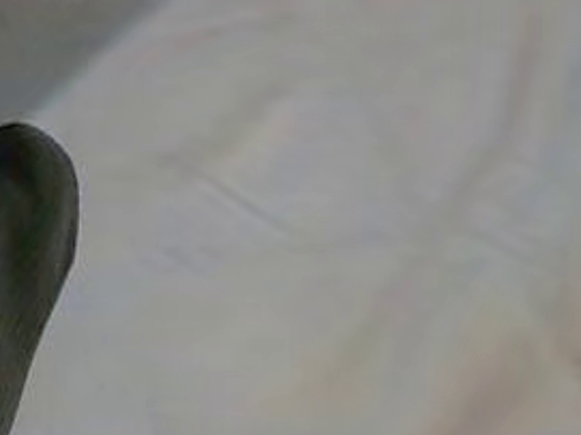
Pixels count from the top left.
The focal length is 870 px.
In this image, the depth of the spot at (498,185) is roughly 29.9 cm.
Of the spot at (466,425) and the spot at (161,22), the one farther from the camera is the spot at (161,22).
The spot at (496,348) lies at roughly 25.6 cm from the camera.
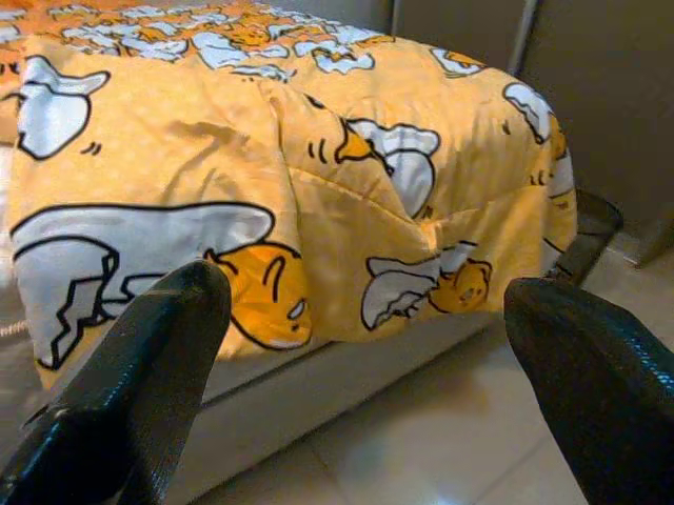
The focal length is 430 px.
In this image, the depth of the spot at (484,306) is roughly 77.8 cm.
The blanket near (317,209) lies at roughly 51.9 cm from the camera.
